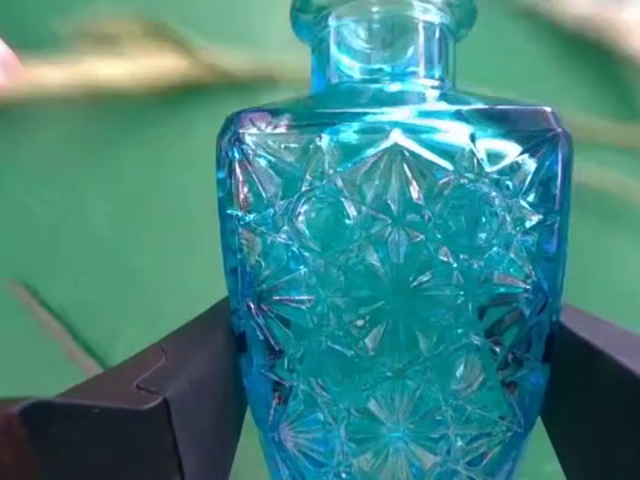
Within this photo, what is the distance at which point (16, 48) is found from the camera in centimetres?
21.3

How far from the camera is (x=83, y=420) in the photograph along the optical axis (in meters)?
0.045

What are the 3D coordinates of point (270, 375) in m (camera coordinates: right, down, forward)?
(-0.009, 0.025, 0.081)

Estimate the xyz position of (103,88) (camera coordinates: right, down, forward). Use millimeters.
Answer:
(-98, -69, 204)

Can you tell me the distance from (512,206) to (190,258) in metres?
0.142

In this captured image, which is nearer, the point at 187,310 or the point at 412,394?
the point at 412,394

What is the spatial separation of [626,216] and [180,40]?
0.206 meters

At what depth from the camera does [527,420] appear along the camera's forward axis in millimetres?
79

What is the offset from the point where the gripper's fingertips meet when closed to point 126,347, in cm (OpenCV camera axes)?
(-9.6, 2.5, 7.1)

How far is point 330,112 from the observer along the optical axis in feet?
0.244

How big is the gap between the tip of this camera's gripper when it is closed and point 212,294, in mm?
95

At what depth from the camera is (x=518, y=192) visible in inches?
2.78

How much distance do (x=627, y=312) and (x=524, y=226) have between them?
12.9 centimetres

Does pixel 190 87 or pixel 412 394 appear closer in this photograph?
pixel 412 394

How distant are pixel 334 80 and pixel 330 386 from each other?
0.189ft

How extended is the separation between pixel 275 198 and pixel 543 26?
18.4cm

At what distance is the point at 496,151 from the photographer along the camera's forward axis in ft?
0.228

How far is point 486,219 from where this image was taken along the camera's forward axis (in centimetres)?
7.1

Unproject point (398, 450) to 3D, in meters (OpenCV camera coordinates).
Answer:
(0.015, 0.039, 0.080)

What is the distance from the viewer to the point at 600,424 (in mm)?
70

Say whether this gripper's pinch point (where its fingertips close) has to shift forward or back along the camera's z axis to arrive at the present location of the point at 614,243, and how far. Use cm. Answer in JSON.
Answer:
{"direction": "forward", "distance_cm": 6.0}

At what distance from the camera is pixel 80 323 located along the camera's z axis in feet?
0.599

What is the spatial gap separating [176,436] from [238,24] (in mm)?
191

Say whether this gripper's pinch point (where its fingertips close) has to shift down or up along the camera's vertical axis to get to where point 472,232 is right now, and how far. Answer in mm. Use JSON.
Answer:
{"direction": "up", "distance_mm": 19}
